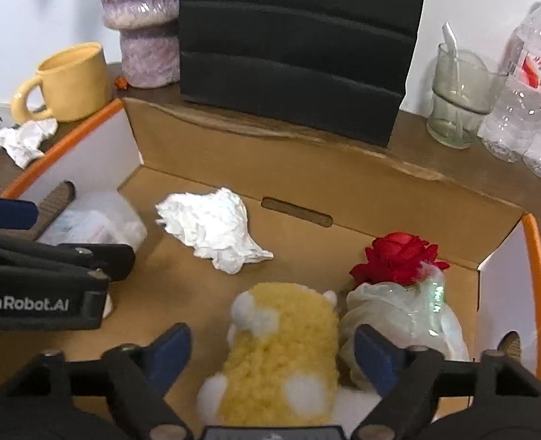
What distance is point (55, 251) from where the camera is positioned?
11.1 centimetres

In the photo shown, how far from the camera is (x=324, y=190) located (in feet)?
0.85

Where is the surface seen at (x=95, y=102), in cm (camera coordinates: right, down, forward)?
(-22.5, -15.5, 40.1)

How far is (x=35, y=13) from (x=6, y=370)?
75.5 centimetres

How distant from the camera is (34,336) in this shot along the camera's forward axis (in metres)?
0.19

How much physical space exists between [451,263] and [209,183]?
0.689ft

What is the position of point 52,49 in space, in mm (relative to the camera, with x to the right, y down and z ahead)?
(-477, -385, 607)

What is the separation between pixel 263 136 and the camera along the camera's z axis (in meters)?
0.25

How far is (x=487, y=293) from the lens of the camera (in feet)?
0.70

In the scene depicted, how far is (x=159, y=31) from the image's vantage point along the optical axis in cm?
39.7

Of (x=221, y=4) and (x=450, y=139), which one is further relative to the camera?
(x=450, y=139)

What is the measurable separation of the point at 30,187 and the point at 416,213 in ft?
0.90

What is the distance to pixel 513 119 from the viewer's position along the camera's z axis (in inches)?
13.21

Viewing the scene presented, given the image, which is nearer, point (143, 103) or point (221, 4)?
point (143, 103)

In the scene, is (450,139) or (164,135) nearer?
(164,135)

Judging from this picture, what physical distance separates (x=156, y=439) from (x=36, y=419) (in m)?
0.03

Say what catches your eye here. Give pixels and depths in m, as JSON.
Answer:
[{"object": "yellow plush toy", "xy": [283, 360], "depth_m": 0.142}]

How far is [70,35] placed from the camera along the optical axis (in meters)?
0.56
